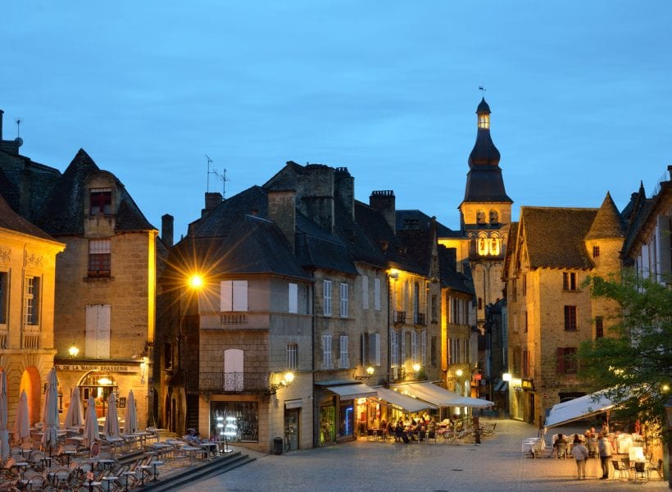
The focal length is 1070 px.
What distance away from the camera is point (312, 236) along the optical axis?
43906mm

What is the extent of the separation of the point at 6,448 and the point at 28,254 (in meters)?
9.41

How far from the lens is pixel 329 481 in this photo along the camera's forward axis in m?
30.3

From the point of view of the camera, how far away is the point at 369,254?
1967 inches

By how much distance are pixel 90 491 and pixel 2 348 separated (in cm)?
1017

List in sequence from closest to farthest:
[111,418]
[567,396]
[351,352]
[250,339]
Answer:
[111,418]
[250,339]
[351,352]
[567,396]

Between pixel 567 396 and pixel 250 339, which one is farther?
pixel 567 396

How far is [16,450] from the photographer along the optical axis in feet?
92.7

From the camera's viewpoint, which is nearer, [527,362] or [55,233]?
[55,233]

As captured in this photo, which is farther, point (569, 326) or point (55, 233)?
point (569, 326)

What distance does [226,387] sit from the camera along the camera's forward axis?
3903 centimetres

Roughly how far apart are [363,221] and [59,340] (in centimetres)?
1914

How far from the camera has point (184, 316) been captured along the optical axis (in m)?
42.2

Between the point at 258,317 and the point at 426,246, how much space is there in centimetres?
2113

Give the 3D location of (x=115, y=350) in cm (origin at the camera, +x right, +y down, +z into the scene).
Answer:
(-834, 395, 4025)

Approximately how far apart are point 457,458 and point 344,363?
380 inches

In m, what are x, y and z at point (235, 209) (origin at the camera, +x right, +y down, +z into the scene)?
(-4.32, -1.57, 45.91)

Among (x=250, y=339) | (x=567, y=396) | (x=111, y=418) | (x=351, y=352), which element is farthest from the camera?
(x=567, y=396)

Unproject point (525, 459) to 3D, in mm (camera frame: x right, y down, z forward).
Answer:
(6676, 7512, 37500)

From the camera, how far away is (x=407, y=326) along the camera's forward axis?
5428 centimetres

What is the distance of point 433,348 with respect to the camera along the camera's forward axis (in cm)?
5969

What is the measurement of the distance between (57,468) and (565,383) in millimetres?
37830

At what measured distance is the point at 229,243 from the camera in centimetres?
4056
